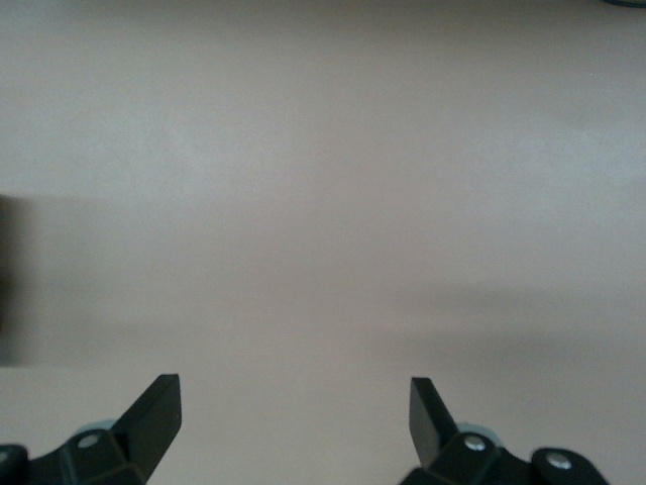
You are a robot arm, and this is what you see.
the surface at (47,57) depth estimate = 541 millimetres
Distance (the surface at (357,234), the surface at (512,391)) = 318 millimetres
depth to the surface at (32,235) = 563 millimetres
the surface at (69,422) range from camera = 585 millimetres
distance the surface at (32,235) to the surface at (538,205) = 722 millimetres
range to the surface at (64,146) = 550 millimetres
depth to the surface at (357,234) = 548 millimetres
the surface at (538,205) distance to camera = 537 millimetres
